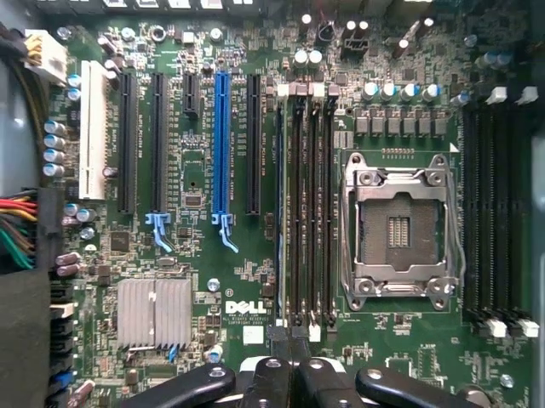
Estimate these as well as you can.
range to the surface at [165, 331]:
21 centimetres
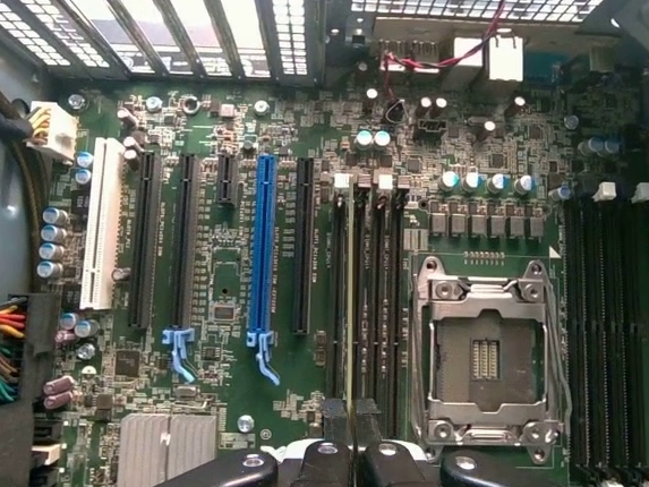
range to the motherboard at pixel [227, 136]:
24 centimetres
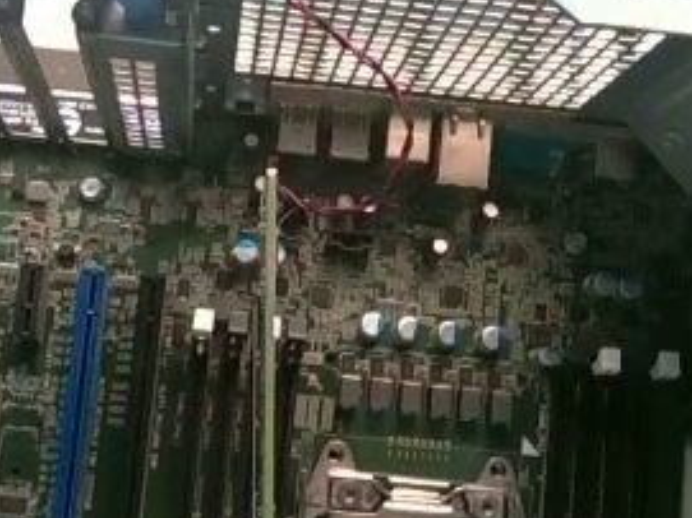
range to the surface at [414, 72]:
31 centimetres
